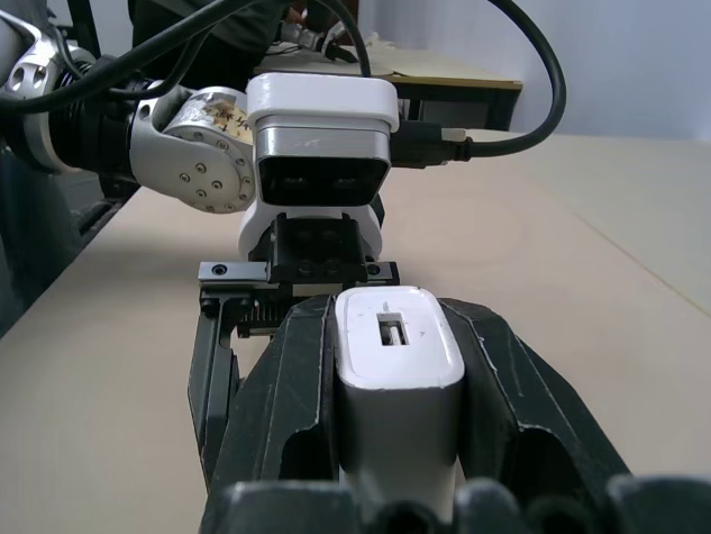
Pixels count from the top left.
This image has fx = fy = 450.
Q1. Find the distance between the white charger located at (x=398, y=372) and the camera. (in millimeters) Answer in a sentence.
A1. The white charger located at (x=398, y=372) sits 70 millimeters from the camera.

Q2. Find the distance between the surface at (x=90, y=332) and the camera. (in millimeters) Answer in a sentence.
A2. The surface at (x=90, y=332) sits 216 millimeters from the camera.

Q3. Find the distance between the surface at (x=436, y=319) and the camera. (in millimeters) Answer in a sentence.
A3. The surface at (x=436, y=319) sits 81 millimeters from the camera.

